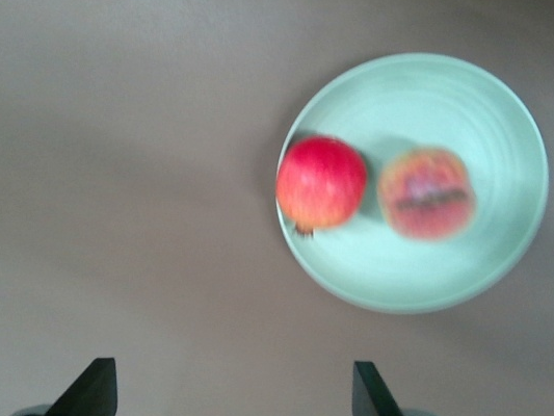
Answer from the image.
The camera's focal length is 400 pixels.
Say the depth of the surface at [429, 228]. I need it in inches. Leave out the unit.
12.3

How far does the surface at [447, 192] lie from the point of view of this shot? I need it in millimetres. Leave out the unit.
304

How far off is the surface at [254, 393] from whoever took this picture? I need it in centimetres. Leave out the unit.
45.6

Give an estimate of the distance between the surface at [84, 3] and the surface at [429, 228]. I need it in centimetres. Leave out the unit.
37.5

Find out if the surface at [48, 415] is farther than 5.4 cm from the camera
yes

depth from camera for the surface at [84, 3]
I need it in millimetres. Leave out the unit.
383

